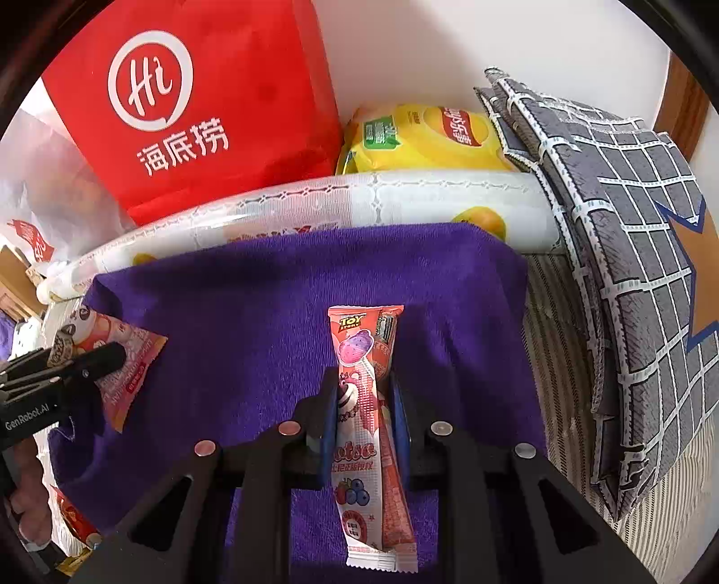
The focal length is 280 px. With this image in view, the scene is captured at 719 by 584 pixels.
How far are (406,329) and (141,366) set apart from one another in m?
0.186

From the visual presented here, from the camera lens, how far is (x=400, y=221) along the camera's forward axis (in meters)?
0.152

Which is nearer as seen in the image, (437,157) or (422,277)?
(422,277)

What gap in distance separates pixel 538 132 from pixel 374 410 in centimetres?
16.6

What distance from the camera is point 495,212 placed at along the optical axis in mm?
145

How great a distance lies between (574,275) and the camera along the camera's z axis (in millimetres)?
132

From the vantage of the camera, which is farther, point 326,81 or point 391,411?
point 326,81

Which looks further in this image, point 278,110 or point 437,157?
point 437,157

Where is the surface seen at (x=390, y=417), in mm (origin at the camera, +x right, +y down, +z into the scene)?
(9, 41, 95)

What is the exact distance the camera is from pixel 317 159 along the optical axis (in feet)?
0.575

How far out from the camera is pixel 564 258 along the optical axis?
0.171m

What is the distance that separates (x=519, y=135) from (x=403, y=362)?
190mm

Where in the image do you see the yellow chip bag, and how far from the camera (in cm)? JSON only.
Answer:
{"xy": [427, 139], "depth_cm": 18.8}

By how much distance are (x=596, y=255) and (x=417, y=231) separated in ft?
0.325

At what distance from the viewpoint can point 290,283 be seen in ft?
0.561

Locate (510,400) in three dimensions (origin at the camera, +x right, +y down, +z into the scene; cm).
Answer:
(6.4, 4.2, 10.3)

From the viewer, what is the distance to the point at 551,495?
4.4 cm

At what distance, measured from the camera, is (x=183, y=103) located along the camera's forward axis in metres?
0.116
